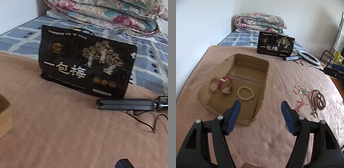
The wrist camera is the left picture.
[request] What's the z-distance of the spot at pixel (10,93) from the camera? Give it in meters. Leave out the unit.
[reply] 0.426
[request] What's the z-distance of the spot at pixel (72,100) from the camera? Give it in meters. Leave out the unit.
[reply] 0.446
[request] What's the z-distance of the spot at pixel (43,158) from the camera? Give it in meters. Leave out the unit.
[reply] 0.298
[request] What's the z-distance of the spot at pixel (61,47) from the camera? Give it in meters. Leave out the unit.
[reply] 0.452
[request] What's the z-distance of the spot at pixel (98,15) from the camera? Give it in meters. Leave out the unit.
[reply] 1.048
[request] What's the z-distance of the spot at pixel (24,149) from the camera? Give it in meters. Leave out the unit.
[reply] 0.305
